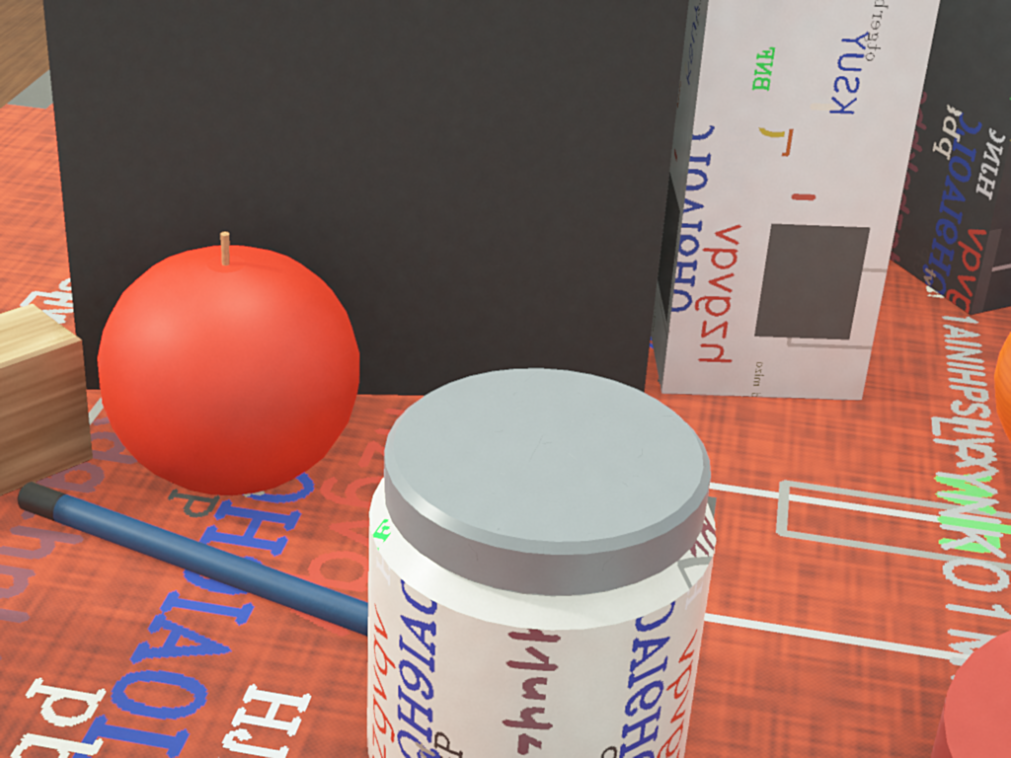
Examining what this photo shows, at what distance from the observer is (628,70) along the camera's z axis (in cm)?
51.9

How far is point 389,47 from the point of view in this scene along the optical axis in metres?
0.512

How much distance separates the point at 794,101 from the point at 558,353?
12.0 cm

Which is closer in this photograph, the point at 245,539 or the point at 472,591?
the point at 472,591

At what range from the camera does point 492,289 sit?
55.8 centimetres

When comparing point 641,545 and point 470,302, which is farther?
point 470,302

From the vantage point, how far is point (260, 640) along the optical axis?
0.462 meters

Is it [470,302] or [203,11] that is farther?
[470,302]

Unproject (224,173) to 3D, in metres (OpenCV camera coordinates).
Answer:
(-0.092, -0.067, 0.531)

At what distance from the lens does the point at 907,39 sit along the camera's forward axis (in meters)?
0.520

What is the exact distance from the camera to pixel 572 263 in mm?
554

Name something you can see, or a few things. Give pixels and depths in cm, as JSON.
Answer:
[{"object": "jar", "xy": [537, 572], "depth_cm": 35.0}]

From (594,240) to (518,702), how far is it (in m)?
0.222

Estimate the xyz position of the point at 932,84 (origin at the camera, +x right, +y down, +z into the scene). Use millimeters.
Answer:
(170, -118, 647)

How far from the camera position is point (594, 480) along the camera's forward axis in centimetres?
36.8

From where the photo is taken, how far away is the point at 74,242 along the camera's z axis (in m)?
0.541

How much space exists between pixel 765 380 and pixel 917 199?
0.134 metres

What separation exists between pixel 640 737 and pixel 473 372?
21.7 centimetres
